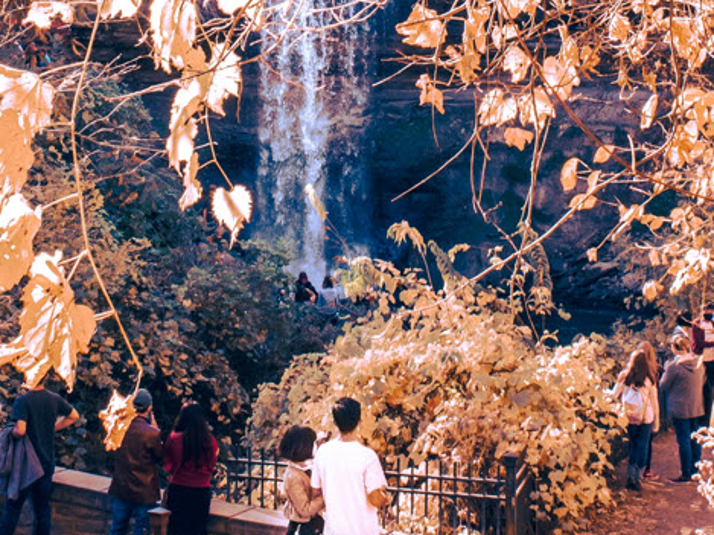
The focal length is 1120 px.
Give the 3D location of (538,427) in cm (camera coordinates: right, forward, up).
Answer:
(154, 978, -137)

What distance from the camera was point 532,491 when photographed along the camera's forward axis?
9.44 m

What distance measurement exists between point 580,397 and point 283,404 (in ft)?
9.35

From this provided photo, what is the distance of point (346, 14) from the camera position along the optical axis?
2829 centimetres

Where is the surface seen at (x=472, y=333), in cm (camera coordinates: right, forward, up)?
(103, 1013, -58)

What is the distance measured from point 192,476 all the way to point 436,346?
2718 millimetres

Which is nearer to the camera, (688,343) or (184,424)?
(184,424)

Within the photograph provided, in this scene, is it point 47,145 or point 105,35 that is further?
point 105,35

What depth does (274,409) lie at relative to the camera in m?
11.1

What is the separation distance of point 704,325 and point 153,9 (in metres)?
11.0

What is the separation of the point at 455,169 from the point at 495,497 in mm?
20475

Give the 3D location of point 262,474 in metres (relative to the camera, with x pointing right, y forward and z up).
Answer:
(-0.79, 9.36, -1.73)

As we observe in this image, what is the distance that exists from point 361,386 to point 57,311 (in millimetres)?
7696

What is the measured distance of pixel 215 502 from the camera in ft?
30.2

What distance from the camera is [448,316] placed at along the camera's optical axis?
10.2 m

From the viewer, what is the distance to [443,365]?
983cm

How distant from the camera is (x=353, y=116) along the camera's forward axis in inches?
1045

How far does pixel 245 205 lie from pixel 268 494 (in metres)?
7.81

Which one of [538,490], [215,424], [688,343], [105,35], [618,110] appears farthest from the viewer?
[618,110]

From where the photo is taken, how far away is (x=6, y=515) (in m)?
8.68

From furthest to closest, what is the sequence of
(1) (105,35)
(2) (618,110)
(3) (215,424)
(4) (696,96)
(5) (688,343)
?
(2) (618,110) → (1) (105,35) → (3) (215,424) → (5) (688,343) → (4) (696,96)

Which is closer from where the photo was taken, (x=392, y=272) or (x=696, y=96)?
(x=696, y=96)

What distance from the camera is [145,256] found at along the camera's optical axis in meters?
15.3
